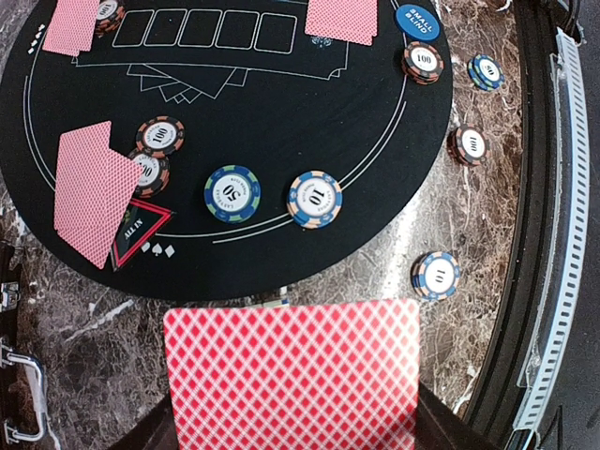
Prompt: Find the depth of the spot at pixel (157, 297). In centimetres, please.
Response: roughly 23.3 centimetres

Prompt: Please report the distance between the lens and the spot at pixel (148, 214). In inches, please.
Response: roughly 9.2 inches

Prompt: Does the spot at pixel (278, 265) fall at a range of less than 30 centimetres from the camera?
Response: yep

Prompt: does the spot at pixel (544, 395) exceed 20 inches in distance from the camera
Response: nope

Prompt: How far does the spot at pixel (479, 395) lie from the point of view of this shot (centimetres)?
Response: roughly 24.8 centimetres

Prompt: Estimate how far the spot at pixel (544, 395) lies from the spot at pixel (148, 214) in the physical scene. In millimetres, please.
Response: roughly 445 millimetres

